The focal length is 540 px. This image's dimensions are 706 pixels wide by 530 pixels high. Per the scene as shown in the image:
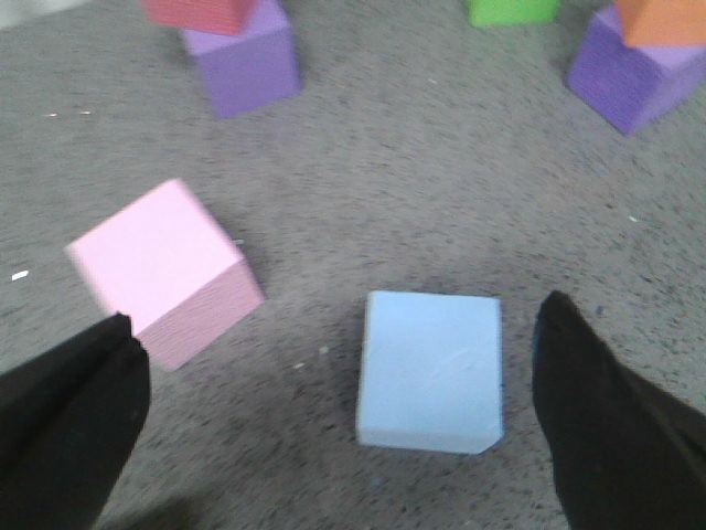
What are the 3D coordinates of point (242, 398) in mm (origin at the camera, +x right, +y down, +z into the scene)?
(-60, 84, 289)

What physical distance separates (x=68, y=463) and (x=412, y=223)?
27.4 centimetres

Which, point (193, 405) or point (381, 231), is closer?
point (193, 405)

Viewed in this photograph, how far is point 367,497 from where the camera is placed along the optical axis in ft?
0.87

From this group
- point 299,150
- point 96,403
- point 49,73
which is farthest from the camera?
point 49,73

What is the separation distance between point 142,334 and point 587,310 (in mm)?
233

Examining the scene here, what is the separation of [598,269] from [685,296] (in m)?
0.05

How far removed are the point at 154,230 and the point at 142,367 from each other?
19.1 cm

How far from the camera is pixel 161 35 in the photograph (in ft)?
1.36

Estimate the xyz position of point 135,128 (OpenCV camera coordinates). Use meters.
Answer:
(-0.151, -0.077, 0.376)

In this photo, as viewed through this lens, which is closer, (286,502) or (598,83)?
(286,502)

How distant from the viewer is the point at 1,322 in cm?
31.0

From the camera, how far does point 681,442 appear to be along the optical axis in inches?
2.70

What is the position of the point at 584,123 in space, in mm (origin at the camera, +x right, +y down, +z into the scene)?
(153, -78, 362)

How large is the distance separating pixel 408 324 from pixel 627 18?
0.709 feet

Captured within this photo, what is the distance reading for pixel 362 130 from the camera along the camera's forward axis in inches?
14.53

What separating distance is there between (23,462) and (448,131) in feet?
1.09

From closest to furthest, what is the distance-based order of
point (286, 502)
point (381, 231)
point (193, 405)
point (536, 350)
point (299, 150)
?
1. point (536, 350)
2. point (286, 502)
3. point (193, 405)
4. point (381, 231)
5. point (299, 150)

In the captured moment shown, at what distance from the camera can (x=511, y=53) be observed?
0.39 m

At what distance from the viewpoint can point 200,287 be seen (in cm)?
25.4

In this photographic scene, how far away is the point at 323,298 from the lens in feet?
1.03

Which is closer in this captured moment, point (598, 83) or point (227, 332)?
point (227, 332)

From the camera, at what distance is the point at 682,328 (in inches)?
11.64
